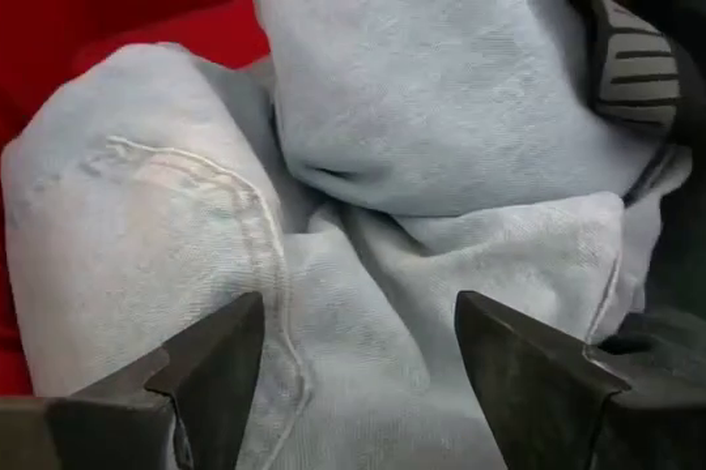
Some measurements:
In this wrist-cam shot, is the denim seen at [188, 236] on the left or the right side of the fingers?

left

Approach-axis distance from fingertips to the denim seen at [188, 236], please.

0.014 m

